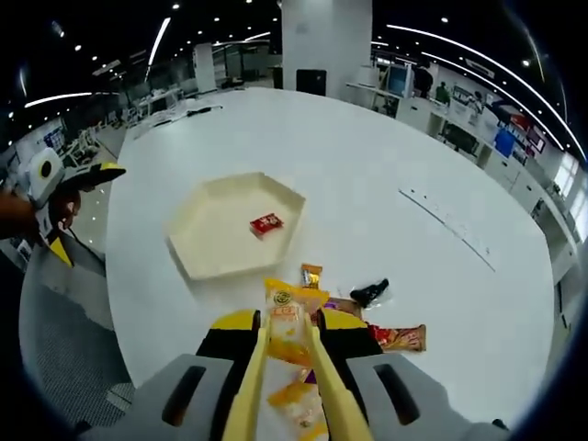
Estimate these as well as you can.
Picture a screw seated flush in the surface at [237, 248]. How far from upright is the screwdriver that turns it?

1 degree

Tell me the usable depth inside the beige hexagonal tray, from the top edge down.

26 millimetres

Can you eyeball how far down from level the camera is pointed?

47 degrees

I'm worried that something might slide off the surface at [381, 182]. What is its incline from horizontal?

0 degrees

